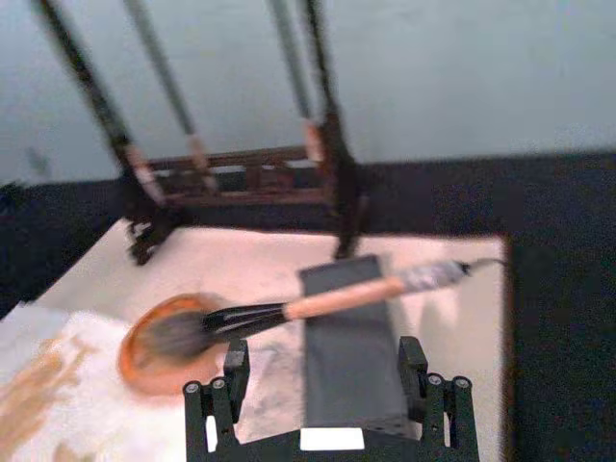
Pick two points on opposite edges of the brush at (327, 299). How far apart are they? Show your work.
Physical size ≈ 29.1 cm
Edge pixels: (146, 345), (491, 258)
Size in the image = √((491 - 146)² + (345 - 258)²) = 356 px
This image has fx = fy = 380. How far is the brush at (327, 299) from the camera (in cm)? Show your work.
Distance = focal length · physical size / size in the image = 380 · 29.1 / 356 = 31.1 cm
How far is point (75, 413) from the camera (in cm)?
30.1
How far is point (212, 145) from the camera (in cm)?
59.2
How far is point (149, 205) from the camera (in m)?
0.450
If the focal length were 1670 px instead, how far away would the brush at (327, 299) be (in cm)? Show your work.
Distance = focal length · physical size / size in the image = 1670 · 29.1 / 356 = 136.5 cm
